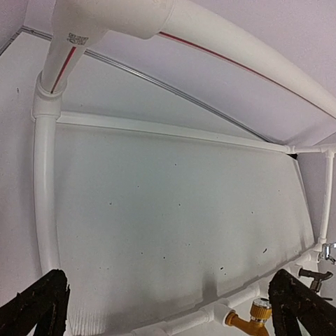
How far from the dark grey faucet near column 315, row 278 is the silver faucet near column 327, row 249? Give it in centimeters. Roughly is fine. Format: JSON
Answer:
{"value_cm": 16}
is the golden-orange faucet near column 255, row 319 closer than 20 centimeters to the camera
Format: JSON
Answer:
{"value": false}
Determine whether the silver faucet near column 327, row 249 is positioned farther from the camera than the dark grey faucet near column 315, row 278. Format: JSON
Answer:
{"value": true}
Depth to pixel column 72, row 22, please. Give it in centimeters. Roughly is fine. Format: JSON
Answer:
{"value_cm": 9}
